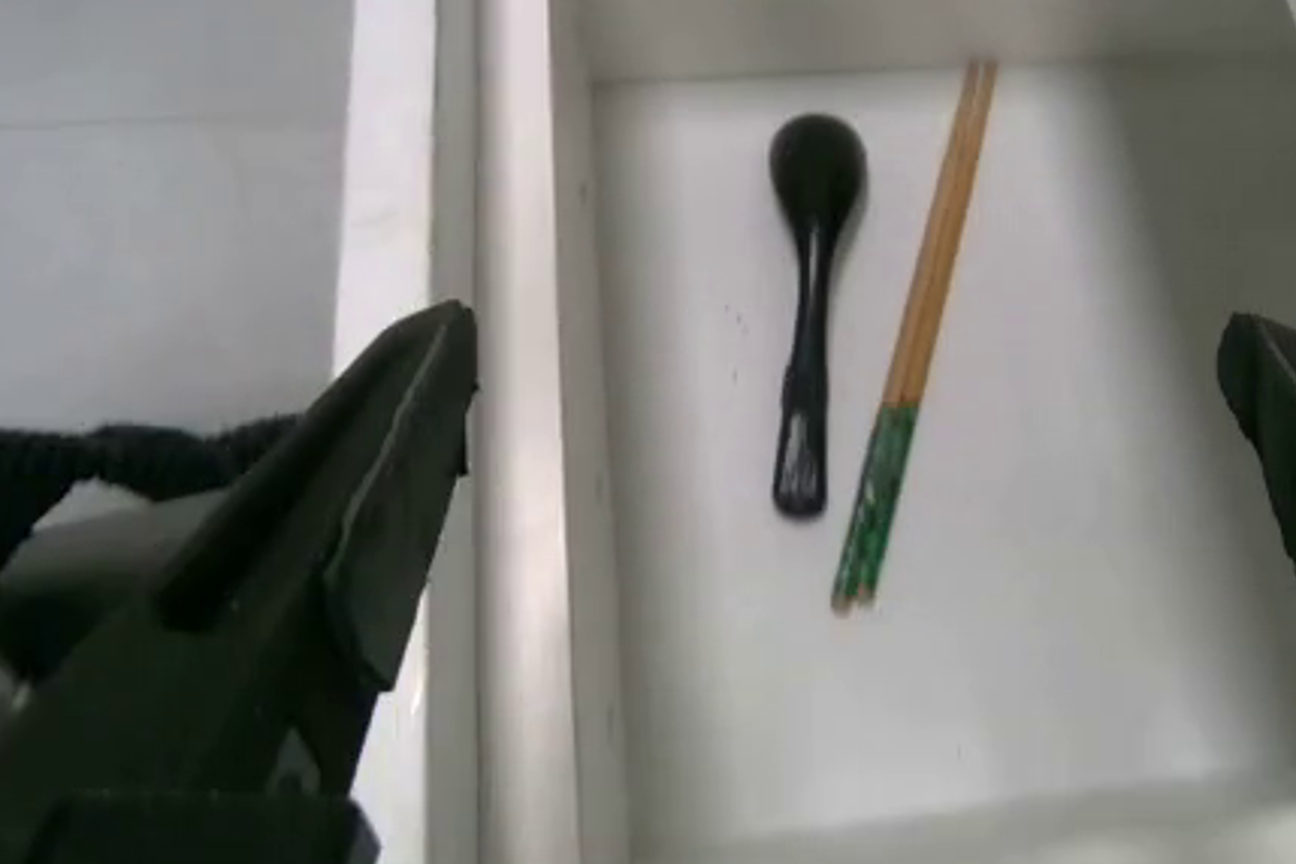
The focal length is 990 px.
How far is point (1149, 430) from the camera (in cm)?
36.7
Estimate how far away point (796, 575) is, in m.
0.339
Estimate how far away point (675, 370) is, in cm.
37.0
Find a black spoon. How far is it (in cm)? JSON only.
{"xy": [817, 143], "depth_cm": 38.0}
